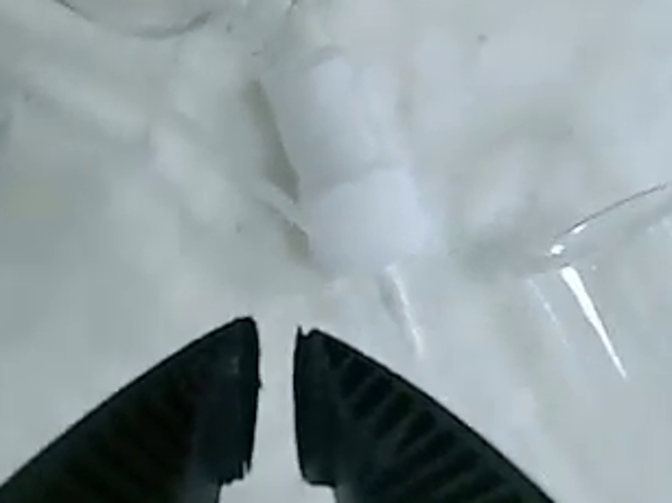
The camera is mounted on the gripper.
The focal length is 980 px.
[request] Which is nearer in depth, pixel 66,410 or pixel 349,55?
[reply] pixel 66,410
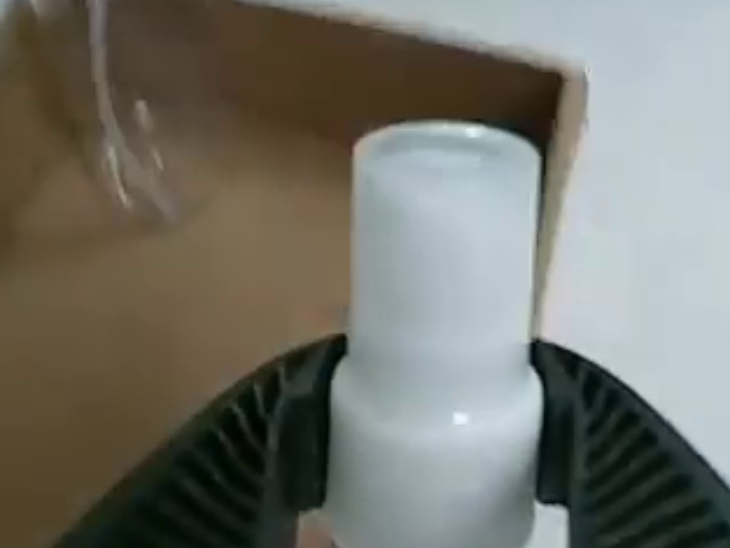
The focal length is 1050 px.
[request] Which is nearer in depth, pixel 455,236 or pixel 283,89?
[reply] pixel 455,236
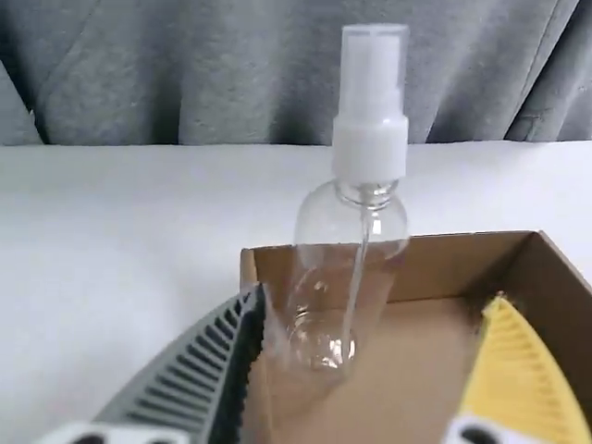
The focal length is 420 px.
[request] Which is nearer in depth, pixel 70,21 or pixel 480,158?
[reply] pixel 70,21
